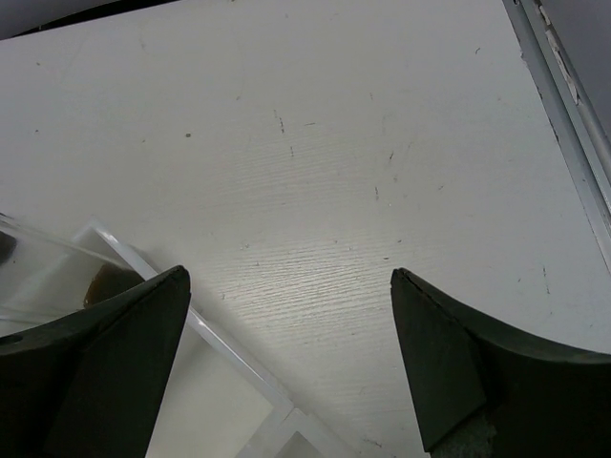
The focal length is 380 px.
- between the spot at [290, 257] and the spot at [137, 53] which is further from camera
- the spot at [137, 53]
- What's the length of the vector from the spot at [290, 257] to the spot at [317, 229]? Report lengths in cm.
- around 3.9 cm
- Measure how much further back the spot at [405, 134] is relative to the spot at [106, 406]. Report lengths in cm.
- around 31.1 cm
- How far is the spot at [101, 442] from me, looking through this camera? Report lengths in cm.
- around 8.6 cm
- How far does the camera sit from the spot at [288, 251]? Report lengths in cm.
- around 37.7 cm
- what is distance of the spot at [317, 229] to the camera
Report lengths in cm.
- around 38.0 cm
- So how far is the spot at [137, 53] from the spot at [106, 406]? Report lengths in cm.
- around 51.6 cm
- What's the length of the vector from the spot at [101, 442] to the spot at [288, 251]? Report lengths in cm.
- around 29.5 cm
